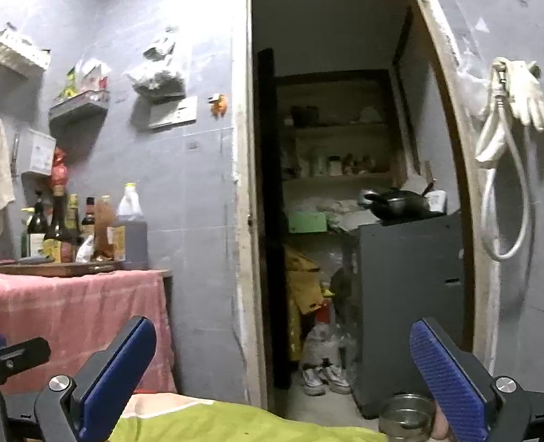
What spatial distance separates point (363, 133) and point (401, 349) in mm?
1545

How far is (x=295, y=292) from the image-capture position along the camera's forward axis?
67.99 inches

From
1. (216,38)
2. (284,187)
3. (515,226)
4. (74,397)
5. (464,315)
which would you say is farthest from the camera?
(284,187)

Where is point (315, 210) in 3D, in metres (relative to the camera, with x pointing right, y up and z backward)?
(0.299, 0.070, -2.078)

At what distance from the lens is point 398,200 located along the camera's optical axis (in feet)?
4.35

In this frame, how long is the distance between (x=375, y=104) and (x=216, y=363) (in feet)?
6.74

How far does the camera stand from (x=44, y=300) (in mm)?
392

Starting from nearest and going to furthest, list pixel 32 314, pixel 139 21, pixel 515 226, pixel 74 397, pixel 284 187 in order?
pixel 74 397 < pixel 32 314 < pixel 515 226 < pixel 139 21 < pixel 284 187

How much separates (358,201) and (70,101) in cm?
180.7

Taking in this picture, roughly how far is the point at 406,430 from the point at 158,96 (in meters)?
1.42

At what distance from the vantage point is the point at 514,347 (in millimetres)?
652

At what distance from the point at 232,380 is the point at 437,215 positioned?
3.342 feet

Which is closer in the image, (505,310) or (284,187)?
(505,310)

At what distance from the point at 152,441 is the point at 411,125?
2074 mm

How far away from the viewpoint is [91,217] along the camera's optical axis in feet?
2.91

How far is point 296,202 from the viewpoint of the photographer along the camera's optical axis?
2097 mm

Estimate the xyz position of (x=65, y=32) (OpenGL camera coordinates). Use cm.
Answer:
(-91.3, 83.8, -91.7)

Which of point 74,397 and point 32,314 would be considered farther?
point 32,314

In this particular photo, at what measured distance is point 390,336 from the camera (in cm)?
108.2

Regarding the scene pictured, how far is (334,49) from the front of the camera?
185.6cm

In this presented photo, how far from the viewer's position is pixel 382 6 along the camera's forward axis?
1.35 metres

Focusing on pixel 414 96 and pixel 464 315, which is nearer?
pixel 464 315

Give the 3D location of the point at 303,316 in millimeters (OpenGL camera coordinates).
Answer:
(183, -559, -1732)
